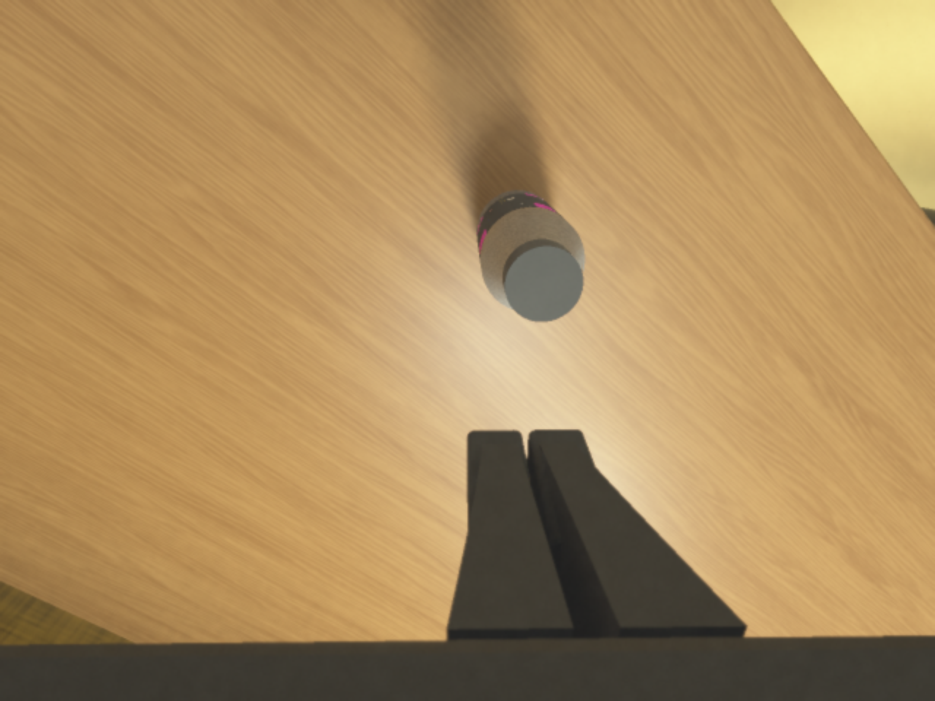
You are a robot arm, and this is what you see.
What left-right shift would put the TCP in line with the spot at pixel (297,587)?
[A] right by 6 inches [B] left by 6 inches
[B] left by 6 inches
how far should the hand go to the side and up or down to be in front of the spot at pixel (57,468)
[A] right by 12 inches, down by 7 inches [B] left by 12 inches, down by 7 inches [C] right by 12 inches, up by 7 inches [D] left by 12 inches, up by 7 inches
[B] left by 12 inches, down by 7 inches
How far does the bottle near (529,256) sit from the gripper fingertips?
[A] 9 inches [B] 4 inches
[B] 4 inches
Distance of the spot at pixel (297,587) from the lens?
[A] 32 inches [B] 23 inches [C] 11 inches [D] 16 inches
[D] 16 inches
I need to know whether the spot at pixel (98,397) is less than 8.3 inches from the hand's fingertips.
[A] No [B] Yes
[A] No
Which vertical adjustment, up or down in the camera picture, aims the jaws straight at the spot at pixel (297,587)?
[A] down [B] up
[A] down
